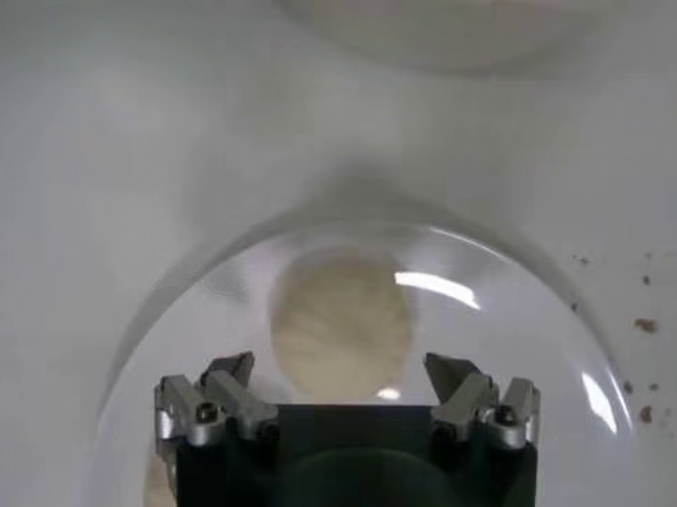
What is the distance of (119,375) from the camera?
0.263 metres

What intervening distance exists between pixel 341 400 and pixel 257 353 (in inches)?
2.29

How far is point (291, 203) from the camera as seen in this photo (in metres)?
0.282

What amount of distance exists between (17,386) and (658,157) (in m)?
0.430

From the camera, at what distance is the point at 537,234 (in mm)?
294

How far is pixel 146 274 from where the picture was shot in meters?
0.269

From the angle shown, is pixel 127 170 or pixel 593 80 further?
pixel 593 80

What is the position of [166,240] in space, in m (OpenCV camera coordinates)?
(-0.106, -0.008, 0.272)

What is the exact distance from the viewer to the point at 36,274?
264 mm

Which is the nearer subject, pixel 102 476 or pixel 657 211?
pixel 102 476

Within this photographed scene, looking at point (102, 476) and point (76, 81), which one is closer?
point (102, 476)

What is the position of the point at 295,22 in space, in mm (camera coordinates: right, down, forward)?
(-28, -151, 293)

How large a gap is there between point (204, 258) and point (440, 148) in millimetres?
165

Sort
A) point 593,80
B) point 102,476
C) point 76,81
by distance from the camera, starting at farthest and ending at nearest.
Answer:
1. point 593,80
2. point 76,81
3. point 102,476

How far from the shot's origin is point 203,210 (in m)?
0.276

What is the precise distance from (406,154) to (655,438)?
9.36 inches

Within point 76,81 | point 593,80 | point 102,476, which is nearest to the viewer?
point 102,476

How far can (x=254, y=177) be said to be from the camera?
28.1cm

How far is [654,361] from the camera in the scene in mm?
294

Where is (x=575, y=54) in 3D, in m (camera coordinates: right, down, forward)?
(0.159, -0.134, 0.308)

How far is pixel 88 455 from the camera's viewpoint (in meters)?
0.257

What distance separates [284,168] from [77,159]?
12.8 centimetres

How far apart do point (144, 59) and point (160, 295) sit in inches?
5.92
